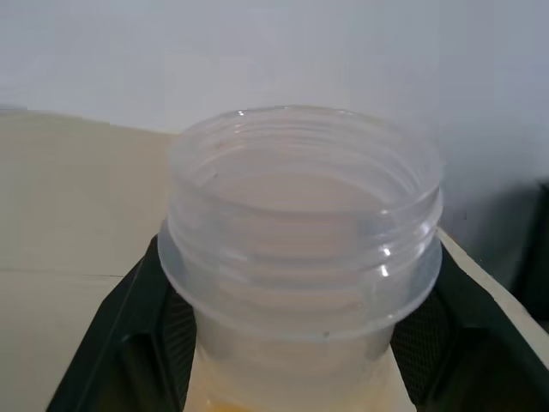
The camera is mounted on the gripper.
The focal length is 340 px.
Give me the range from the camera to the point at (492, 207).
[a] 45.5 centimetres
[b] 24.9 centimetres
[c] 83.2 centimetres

c

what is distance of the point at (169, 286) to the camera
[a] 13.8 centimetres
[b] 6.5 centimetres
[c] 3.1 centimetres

b

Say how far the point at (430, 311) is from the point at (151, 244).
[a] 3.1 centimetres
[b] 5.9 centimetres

b

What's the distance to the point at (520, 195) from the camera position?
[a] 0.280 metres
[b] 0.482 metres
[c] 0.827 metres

c

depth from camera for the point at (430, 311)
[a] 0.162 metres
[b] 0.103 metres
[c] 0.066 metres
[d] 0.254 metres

c

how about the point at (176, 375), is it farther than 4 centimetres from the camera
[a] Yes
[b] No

a

